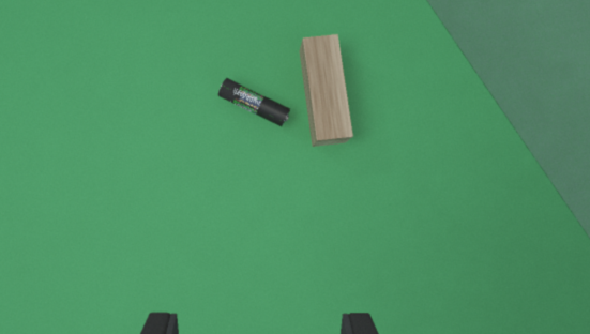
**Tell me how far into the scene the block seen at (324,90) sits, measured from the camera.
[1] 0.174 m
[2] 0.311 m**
2

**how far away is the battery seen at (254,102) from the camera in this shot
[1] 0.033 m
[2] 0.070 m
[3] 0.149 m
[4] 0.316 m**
4

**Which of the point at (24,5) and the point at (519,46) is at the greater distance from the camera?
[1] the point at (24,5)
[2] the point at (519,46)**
2

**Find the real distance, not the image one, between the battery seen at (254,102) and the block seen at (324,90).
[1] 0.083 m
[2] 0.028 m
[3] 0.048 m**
3

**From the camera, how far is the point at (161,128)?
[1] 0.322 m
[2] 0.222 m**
1

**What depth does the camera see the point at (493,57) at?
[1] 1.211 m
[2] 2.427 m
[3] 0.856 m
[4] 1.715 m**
1

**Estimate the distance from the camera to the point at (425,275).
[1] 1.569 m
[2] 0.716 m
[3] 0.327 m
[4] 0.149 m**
3

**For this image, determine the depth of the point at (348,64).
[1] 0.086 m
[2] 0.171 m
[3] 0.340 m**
3

